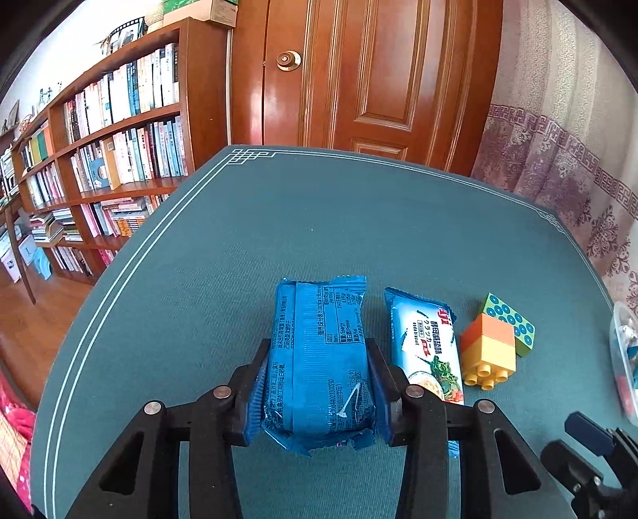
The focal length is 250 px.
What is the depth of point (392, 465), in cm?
10.5
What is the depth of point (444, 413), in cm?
6.3
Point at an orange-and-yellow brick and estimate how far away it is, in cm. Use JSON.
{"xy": [488, 352], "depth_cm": 12.2}
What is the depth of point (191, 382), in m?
0.13
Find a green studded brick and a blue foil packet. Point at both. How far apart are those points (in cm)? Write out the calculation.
Green studded brick: pixel (495, 307), depth ≈ 16.7 cm
Blue foil packet: pixel (318, 397), depth ≈ 8.7 cm
Difference across the image ≈ 14.8 cm
Depth difference = 16.7 − 8.7 = 8.0 cm
Straight-line distance = √(difference across the image² + depth difference²) = √(14.8² + 8.0²) = 16.8 cm
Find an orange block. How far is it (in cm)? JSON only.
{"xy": [486, 325], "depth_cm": 13.5}
